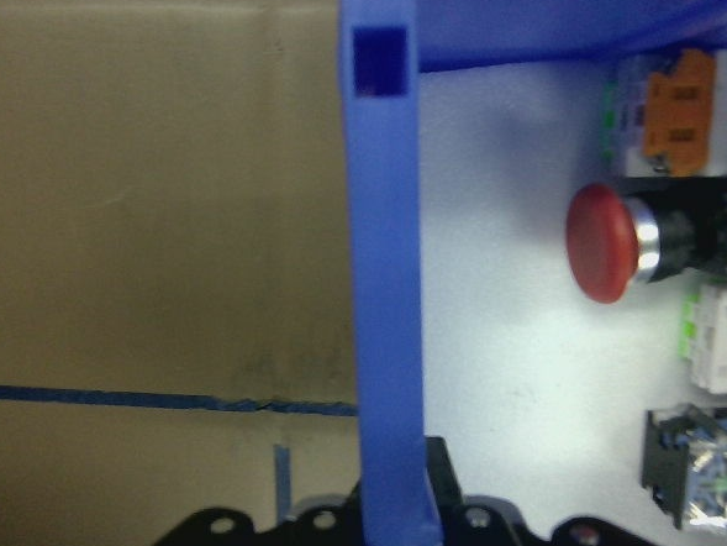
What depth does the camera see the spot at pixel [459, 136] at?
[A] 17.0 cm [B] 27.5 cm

B

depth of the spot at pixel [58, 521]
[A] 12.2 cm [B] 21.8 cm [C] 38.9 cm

C

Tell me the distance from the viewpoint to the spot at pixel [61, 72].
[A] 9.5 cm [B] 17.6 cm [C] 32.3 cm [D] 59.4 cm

C

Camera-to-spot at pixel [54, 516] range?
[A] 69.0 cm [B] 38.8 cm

B

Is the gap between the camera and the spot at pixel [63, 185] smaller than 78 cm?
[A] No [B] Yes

B

